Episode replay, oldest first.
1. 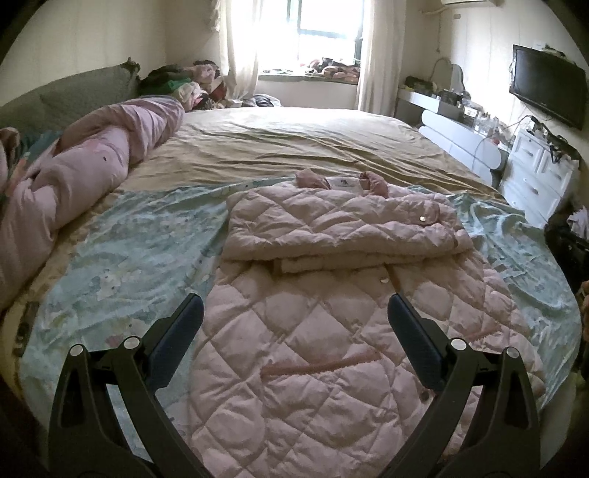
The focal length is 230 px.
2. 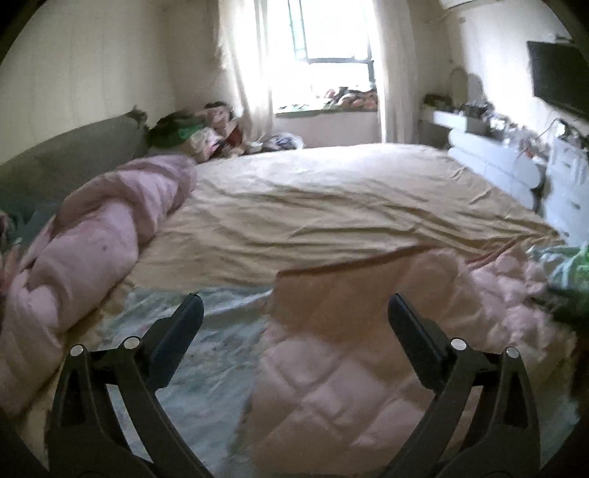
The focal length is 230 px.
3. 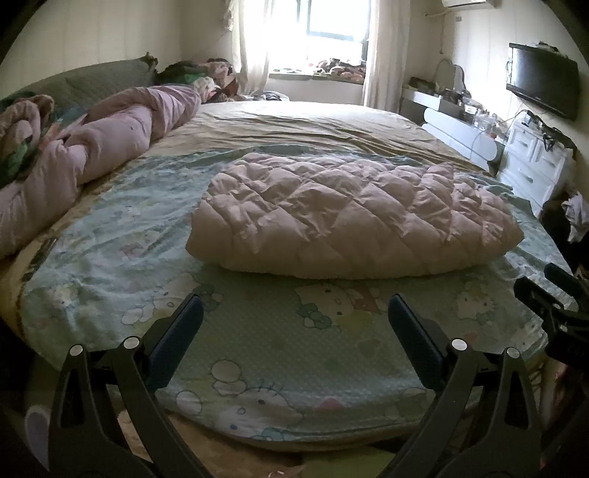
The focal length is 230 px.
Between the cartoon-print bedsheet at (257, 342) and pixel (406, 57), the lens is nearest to the cartoon-print bedsheet at (257, 342).
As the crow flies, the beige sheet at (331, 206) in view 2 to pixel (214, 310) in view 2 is 48.4 cm.
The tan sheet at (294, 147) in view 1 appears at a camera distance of 81.5 cm.
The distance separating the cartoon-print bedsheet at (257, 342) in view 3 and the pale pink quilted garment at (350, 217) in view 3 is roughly 18.6 cm.
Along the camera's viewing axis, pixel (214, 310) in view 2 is 42.3 cm out.
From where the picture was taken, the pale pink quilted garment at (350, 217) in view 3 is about 27.6 cm away.
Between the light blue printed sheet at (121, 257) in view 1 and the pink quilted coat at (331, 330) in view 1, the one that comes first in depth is the pink quilted coat.
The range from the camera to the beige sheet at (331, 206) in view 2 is 72.7 cm.
